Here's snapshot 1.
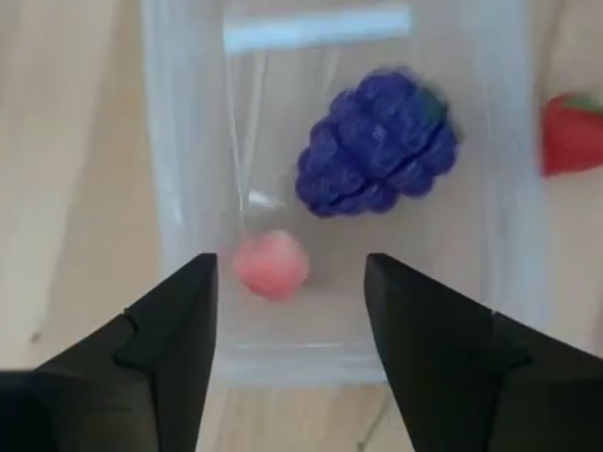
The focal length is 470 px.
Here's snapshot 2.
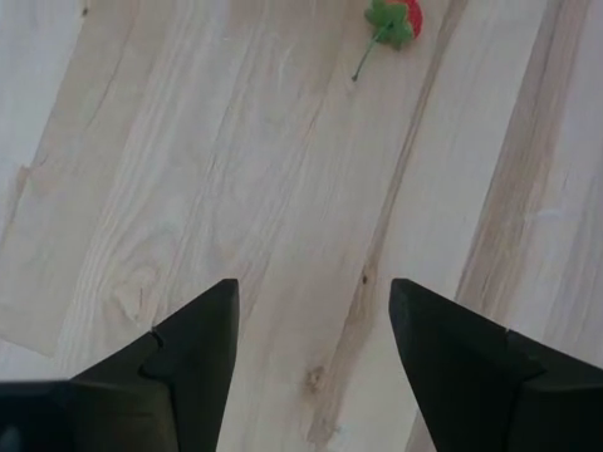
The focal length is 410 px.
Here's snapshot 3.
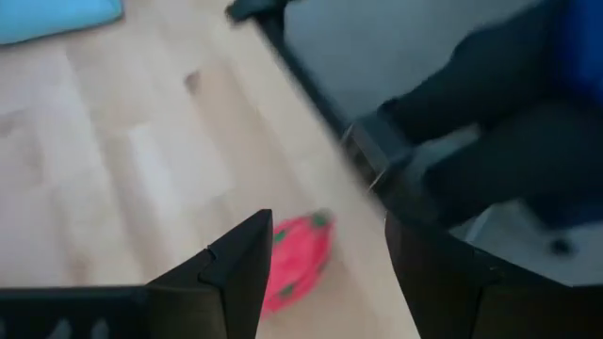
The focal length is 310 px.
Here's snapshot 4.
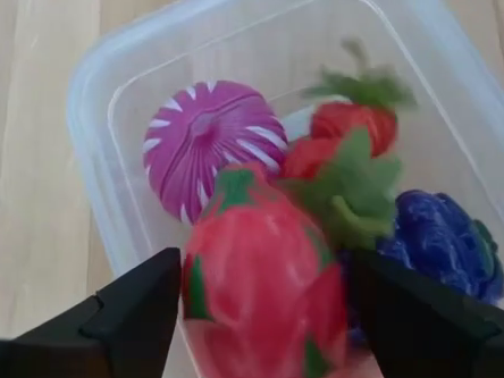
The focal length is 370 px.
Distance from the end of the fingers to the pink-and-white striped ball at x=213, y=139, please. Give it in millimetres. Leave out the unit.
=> 45
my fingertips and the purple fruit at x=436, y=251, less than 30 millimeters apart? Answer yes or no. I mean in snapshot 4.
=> No.
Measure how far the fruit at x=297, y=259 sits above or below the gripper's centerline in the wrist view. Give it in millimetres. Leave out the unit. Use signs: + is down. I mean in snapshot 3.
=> 59
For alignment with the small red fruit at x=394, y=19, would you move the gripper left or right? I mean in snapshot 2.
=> right
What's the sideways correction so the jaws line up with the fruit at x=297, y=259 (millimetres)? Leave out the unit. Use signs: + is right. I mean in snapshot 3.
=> -14
